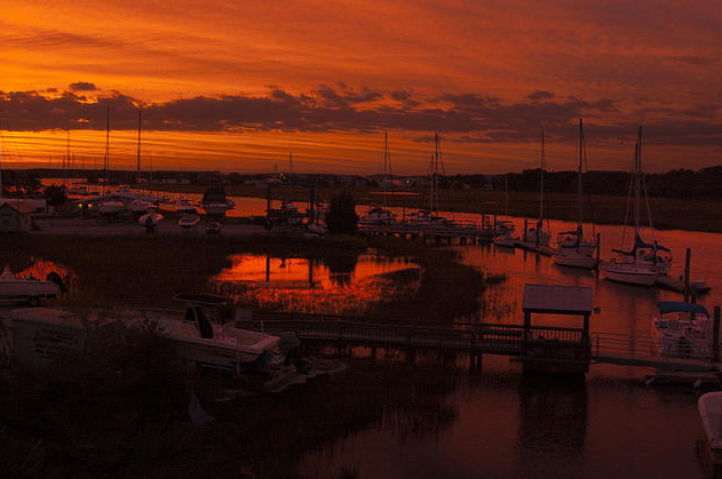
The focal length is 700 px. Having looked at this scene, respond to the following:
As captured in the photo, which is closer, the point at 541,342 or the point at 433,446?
the point at 433,446

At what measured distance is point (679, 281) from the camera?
47289 mm

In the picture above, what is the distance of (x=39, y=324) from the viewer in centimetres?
1964

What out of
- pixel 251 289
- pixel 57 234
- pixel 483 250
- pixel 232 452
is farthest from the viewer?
pixel 483 250

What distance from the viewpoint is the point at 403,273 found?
47.5m

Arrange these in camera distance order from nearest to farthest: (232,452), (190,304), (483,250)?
(232,452)
(190,304)
(483,250)

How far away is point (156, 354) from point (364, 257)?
37.8 m

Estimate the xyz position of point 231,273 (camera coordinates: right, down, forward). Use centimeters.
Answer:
(-804, 213, 4330)

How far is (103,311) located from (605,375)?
55.6 feet

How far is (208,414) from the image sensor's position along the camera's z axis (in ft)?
60.0

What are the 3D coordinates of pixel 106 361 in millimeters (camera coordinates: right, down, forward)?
(-6677, 3219, 18281)

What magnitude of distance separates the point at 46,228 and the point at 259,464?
167 ft

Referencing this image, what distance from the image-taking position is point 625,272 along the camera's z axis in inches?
1911

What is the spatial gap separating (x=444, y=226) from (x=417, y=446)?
59299 mm

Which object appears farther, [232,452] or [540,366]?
[540,366]

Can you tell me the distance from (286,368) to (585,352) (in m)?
9.87

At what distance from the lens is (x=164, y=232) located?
59.4 m

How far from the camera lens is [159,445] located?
53.3 feet

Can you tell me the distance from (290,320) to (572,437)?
11143mm

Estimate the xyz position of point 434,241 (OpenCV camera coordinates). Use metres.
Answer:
(7.55, 0.22, 73.04)

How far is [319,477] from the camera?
16105 mm

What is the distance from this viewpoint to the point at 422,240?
71842mm

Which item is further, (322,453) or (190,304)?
(190,304)
